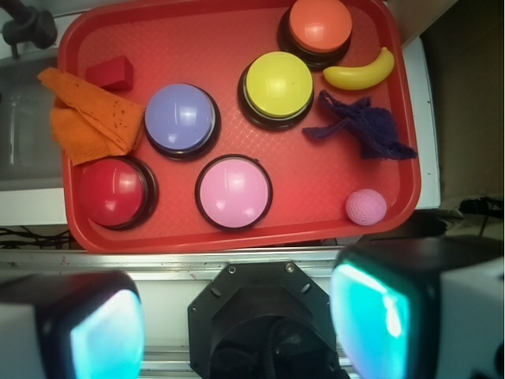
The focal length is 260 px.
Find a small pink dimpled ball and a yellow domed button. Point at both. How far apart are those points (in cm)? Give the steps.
Small pink dimpled ball: at (367, 207), depth ≈ 28.2 cm
Yellow domed button: at (276, 88), depth ≈ 27.4 cm
Gap in the image plane ≈ 16.2 cm
Depth gap = 28.2 - 27.4 = 0.8 cm
Straight-line distance = √(gap in the image plane² + depth gap²) = √(16.2² + 0.8²) = 16.2 cm
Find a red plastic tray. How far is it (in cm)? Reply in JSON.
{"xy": [237, 35], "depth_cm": 31.3}
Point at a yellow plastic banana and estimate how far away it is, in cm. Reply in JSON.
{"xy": [362, 73], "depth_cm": 28.8}
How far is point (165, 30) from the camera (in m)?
0.311
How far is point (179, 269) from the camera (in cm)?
29.7
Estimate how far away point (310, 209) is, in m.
0.307
